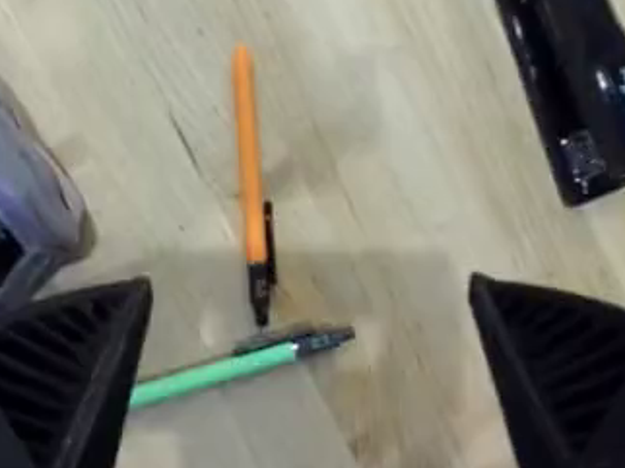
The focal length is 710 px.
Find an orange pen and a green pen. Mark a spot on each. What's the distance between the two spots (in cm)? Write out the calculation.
Orange pen: at (257, 208), depth ≈ 36.5 cm
Green pen: at (290, 346), depth ≈ 36.7 cm
Offset across the image ≈ 7.3 cm
Depth offset = 36.7 − 36.5 = 0.2 cm
Total distance = √(offset across the image² + depth offset²) = √(7.3² + 0.2²) = 7.3 cm
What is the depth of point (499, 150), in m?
0.40
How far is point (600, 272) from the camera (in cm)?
41.0
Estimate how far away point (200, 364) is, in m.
0.37
